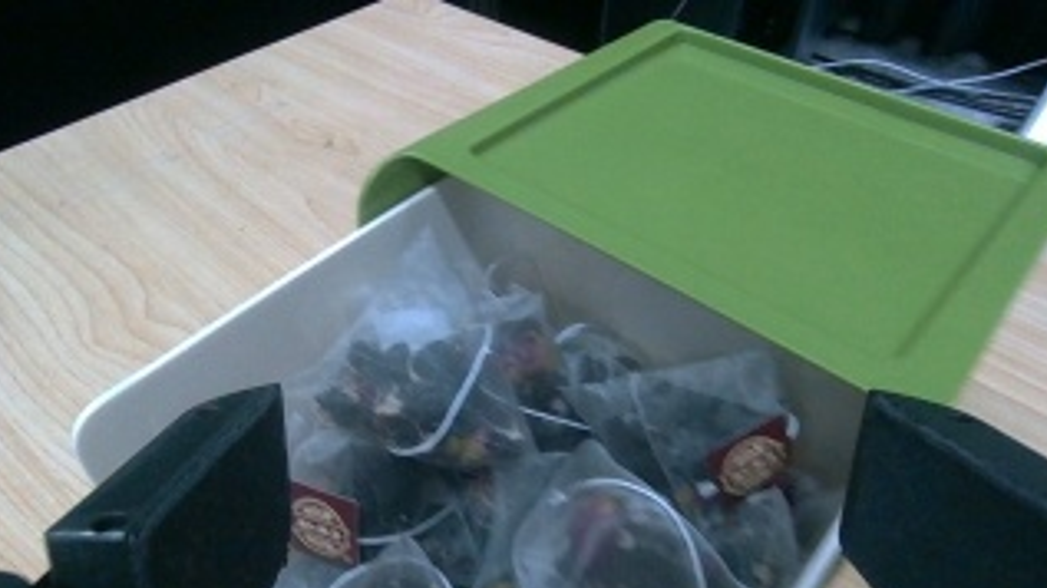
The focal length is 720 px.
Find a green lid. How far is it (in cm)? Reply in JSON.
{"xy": [847, 216], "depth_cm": 17.6}
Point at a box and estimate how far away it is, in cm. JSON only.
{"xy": [701, 120], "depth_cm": 20.7}
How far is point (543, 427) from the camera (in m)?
0.177
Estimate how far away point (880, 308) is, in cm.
15.1
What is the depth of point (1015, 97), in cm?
160.9
